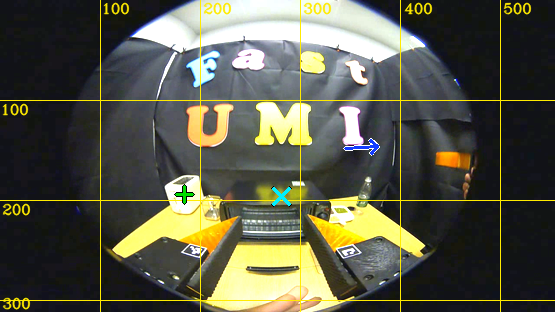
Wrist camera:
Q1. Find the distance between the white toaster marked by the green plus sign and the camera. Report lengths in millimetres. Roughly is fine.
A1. Its depth is about 471 mm.

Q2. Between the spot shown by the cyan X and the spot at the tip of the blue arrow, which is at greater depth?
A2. The more distant is the spot at the tip of the blue arrow.

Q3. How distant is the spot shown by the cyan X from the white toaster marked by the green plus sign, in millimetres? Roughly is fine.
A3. Around 402 mm.

